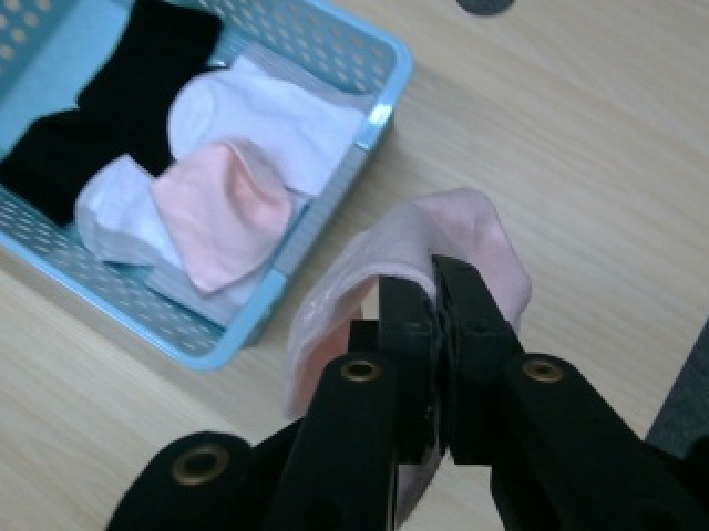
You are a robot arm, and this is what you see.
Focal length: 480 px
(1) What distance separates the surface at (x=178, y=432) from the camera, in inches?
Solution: 13.0 inches
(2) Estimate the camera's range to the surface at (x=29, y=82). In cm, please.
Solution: 38.1 centimeters
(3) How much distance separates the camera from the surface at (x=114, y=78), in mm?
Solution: 357 millimeters
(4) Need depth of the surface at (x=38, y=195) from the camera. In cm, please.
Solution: 35.5 centimeters
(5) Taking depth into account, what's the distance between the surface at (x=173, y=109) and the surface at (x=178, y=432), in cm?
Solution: 22.1 centimeters
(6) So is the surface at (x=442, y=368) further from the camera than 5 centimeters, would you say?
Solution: yes
